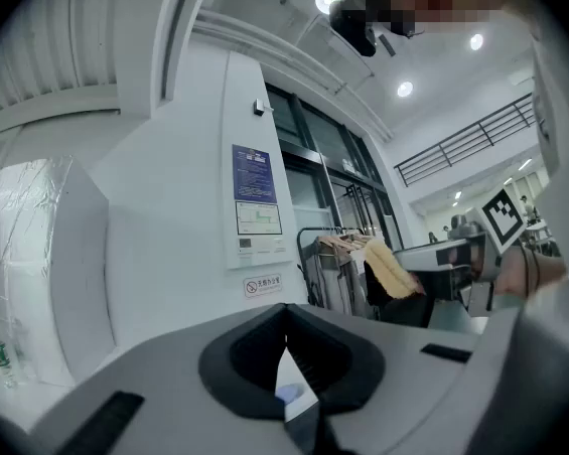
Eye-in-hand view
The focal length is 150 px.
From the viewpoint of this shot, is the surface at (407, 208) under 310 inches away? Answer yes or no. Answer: yes
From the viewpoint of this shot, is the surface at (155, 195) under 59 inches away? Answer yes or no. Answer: yes
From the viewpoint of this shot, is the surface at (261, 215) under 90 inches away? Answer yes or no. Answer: yes
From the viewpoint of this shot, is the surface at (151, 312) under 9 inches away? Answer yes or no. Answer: no
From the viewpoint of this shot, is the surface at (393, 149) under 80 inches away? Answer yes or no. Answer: no
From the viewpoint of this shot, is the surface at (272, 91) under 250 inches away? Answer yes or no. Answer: yes
